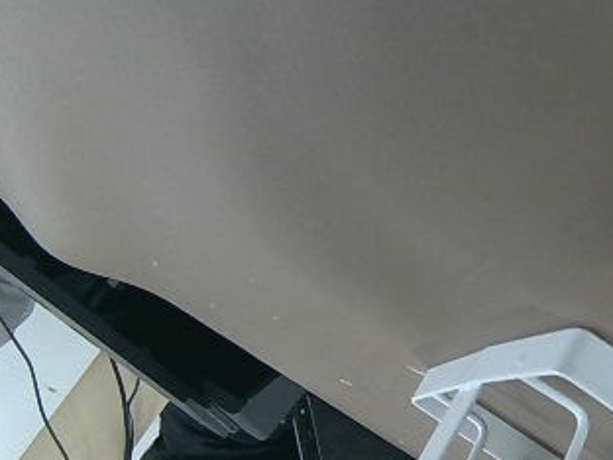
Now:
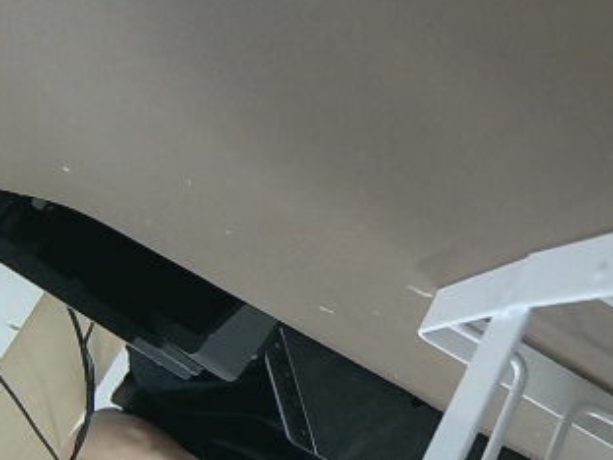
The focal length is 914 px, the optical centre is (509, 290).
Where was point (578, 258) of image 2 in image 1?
[511, 351]
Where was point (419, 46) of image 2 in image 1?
[409, 221]
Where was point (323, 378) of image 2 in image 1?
[339, 440]
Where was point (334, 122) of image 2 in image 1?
[358, 255]
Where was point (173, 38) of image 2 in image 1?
[258, 196]
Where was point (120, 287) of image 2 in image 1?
[179, 356]
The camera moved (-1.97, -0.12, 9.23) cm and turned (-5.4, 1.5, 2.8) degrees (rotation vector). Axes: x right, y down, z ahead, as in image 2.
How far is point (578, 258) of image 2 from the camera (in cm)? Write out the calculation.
In image 1: (511, 351)
Lens distortion: small
Corrected for the turn = (511, 351) rotated by (5.4, -1.5, -2.8) degrees = (488, 265)
Disparity in x = 488 - 578 = -90 px
Pixels from centre = 488 - 509 = -21 px
Depth = (focal length * move right - pixels from centre * move ahead) / disparity = (914 * (-1.97) - (-21) * 9.23) / (-90) = (-1800.58 - (-193.83)) / (-90) = -1606.75 / (-90) = 17.9 cm
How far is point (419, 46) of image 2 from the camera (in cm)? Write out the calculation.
In image 1: (409, 221)
Lens distortion: small
Corrected for the turn = (409, 221) rotated by (5.4, -1.5, -2.8) degrees = (378, 139)
Disparity in y = 139 - 46 = 93 px
Pixels from centre = 139 - 290 = -151 px
Depth = (focal length * move down - pixels from centre * move ahead) / disparity = (914 * (-0.12) - (-151) * 9.23) / 93 = (-109.68 - (-1393.73)) / 93 = 1284.05 / 93 = 13.8 cm
